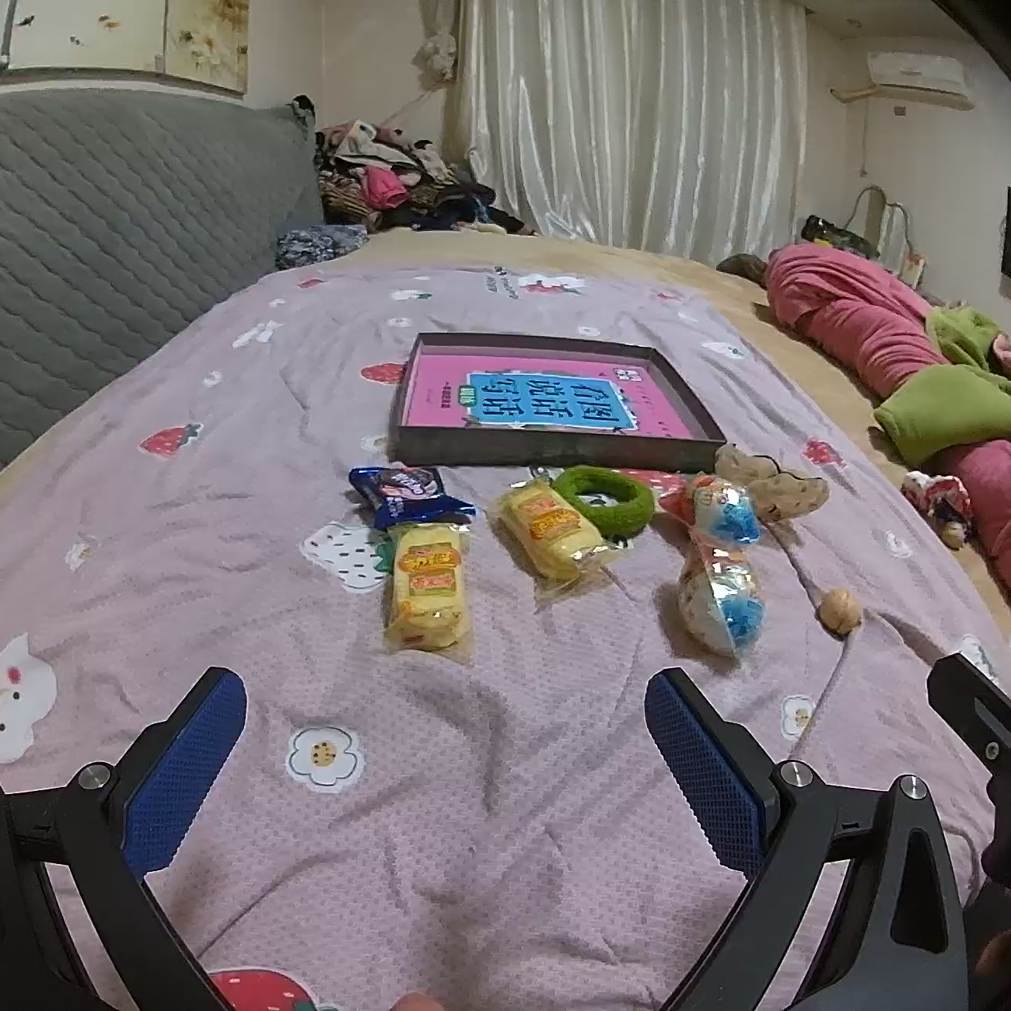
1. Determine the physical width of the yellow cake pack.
44 millimeters
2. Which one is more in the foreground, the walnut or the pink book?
Should be the walnut.
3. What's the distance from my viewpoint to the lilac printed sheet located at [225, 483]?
It's 366 millimeters away.
